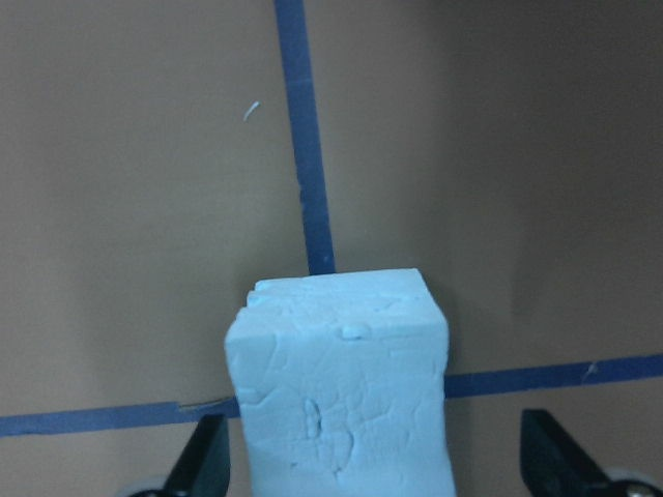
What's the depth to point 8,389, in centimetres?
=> 20cm
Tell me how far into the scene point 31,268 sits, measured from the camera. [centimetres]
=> 19cm
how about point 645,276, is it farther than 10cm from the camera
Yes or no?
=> yes
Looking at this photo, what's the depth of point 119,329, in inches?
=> 7in
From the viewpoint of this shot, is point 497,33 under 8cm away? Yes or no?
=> no
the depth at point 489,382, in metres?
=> 0.19m
